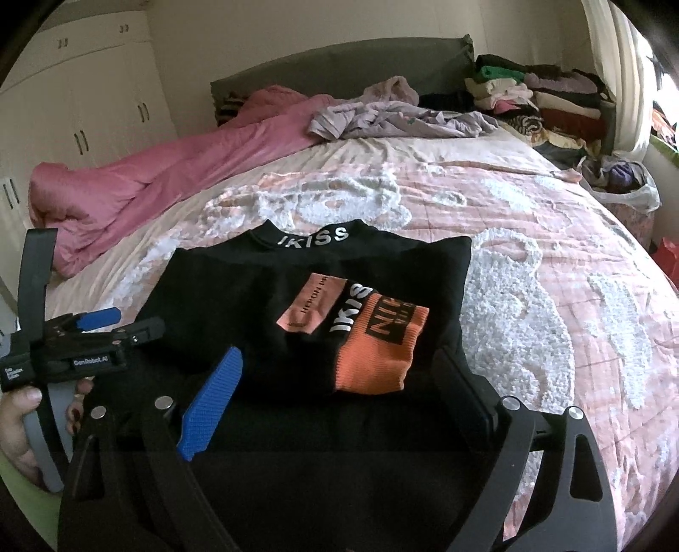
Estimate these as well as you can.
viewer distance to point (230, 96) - 158.9 cm
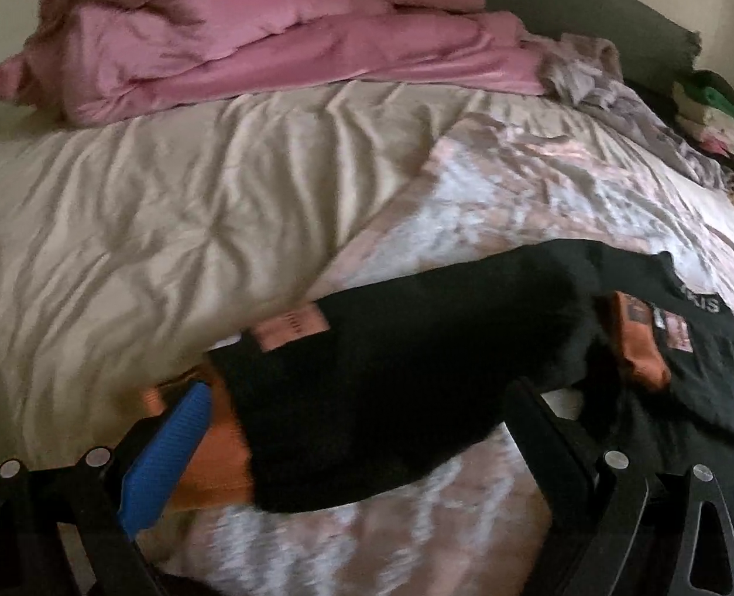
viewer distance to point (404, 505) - 16.6 cm
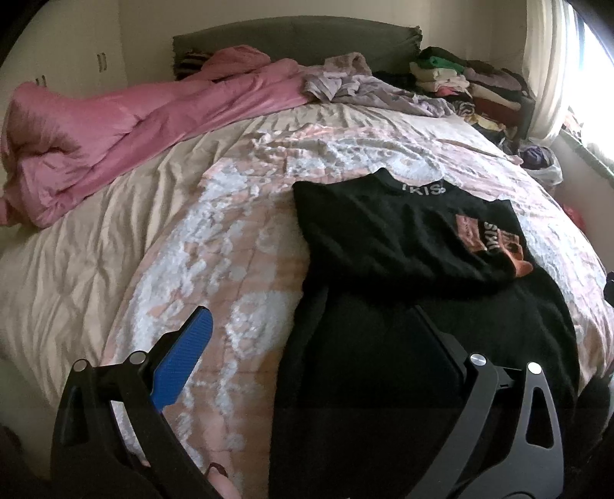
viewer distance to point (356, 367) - 16.8 cm
